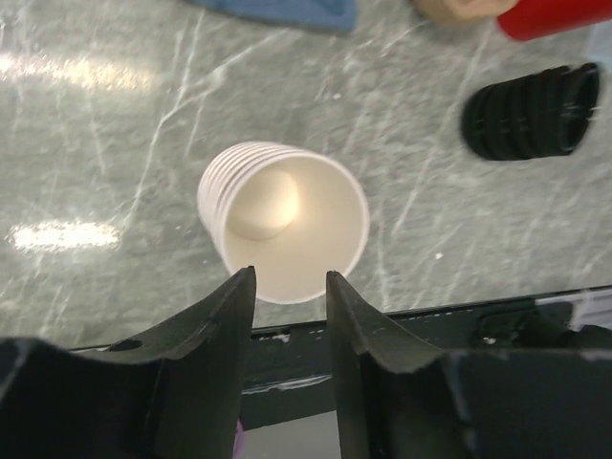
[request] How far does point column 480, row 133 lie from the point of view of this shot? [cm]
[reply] Approximately 42.8 cm.
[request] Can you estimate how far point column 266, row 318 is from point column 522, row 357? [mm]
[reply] 403 mm
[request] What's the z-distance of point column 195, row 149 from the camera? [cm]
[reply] 35.2 cm or so.
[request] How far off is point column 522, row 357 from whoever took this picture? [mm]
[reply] Maybe 33 mm.
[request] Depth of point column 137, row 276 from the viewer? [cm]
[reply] Estimated at 36.1 cm.
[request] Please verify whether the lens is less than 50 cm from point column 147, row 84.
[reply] Yes
